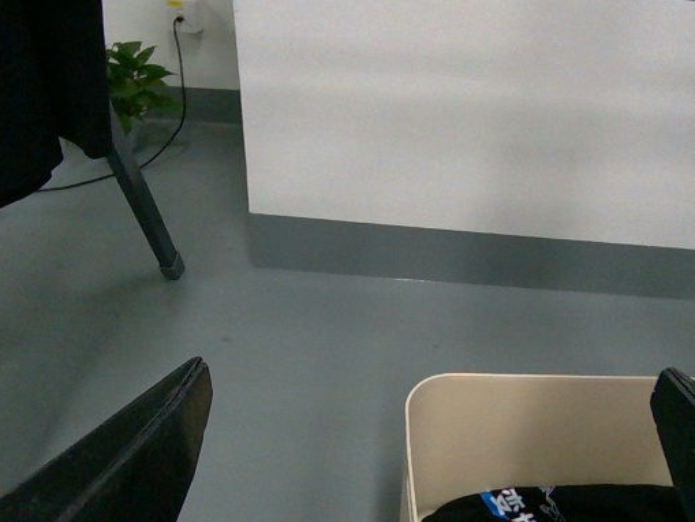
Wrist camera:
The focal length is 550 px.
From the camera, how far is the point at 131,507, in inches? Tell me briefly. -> That's 2.9 inches.
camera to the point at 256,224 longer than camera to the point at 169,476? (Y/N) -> Y.
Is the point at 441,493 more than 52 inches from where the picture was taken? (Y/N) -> N.
